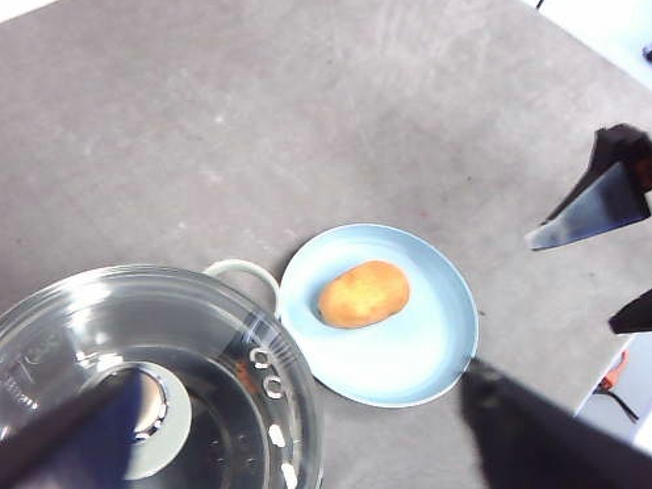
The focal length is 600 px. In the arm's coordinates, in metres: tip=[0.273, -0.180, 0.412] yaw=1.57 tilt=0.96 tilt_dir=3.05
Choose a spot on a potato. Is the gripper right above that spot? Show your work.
Potato: at (373, 289)
Spot straight below the gripper: below the picture
Error right in the picture ~ 0.113 m
Error up in the picture ~ 0.242 m
Picture right, in the arm's axes = (cos(yaw), sin(yaw)) = (cos(1.57), sin(1.57)) = (0.001, 1.000)
Picture up, in the arm's axes = (-sin(yaw), cos(yaw)) = (-1.000, 0.001)
Move = error right * picture right + error up * picture up = 0.113 * (0.001, 1.000) + 0.242 * (-1.000, 0.001) = (-0.242, 0.113) m
Target = tip + move = (0.273, -0.180) + (-0.242, 0.113) = (0.031, -0.067) m
Distance to move = sqrt((-0.242)**2 + 0.113**2) = 0.267 m
Lined up (within 0.02 m)? 0.267 >= 0.02, so no
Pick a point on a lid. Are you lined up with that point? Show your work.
Lid: at (224, 462)
Spot straight below the gripper: below the picture
Error right in the picture ~ -0.017 m
Error up in the picture ~ 0.064 m
Picture right, in the arm's axes = (cos(yaw), sin(yaw)) = (cos(1.57), sin(1.57)) = (0.001, 1.000)
Picture up, in the arm's axes = (-sin(yaw), cos(yaw)) = (-1.000, 0.001)
Move = error right * picture right + error up * picture up = -0.017 * (0.001, 1.000) + 0.064 * (-1.000, 0.001) = (-0.064, -0.017) m
Target = tip + move = (0.273, -0.180) + (-0.064, -0.017) = (0.209, -0.197) m
Distance to move = sqrt((-0.064)**2 + (-0.017)**2) = 0.066 m
Lined up (within 0.02 m)? 0.066 >= 0.02, so no
